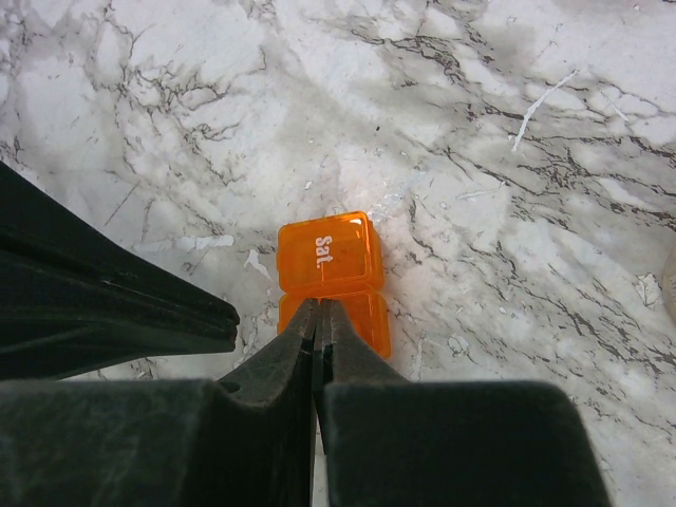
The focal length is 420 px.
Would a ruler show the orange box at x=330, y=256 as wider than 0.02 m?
Yes
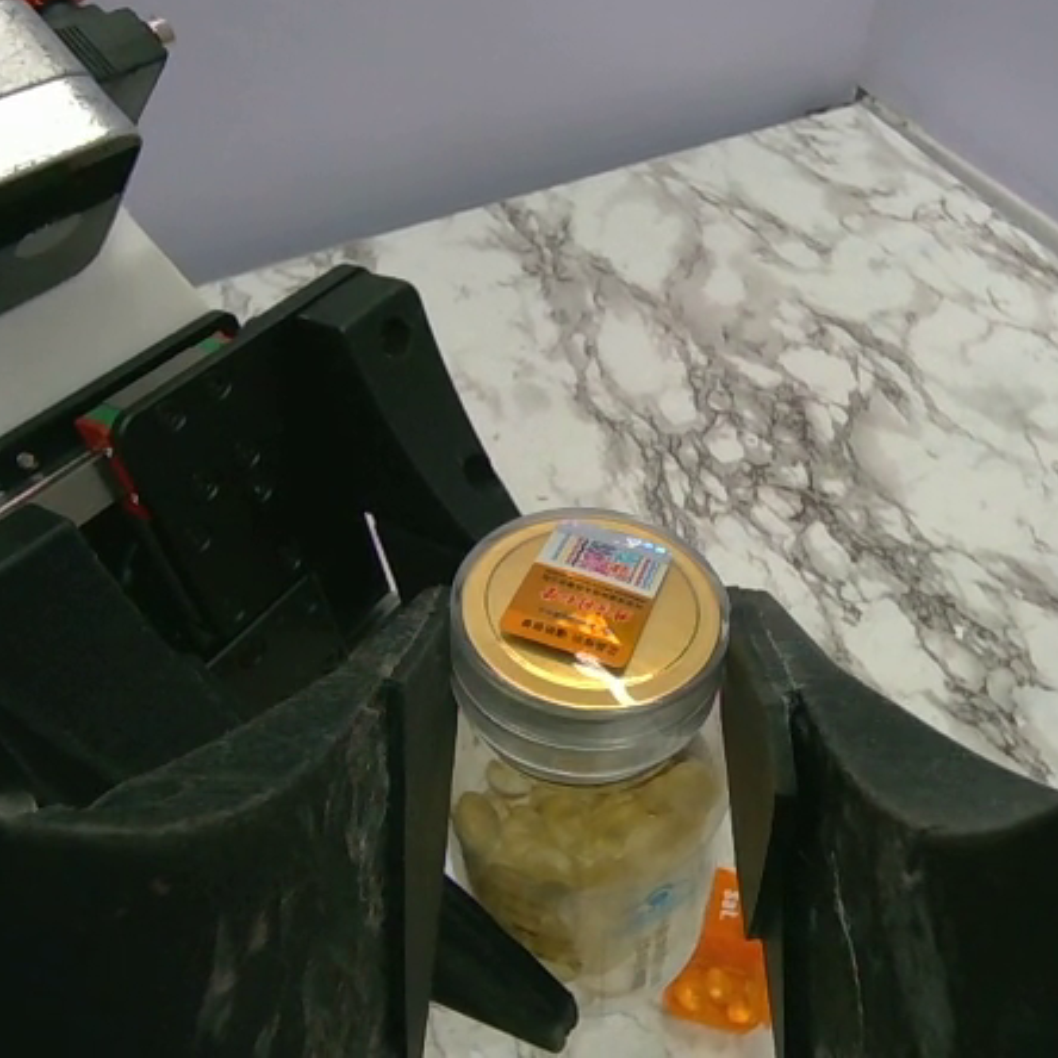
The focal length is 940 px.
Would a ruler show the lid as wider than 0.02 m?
Yes
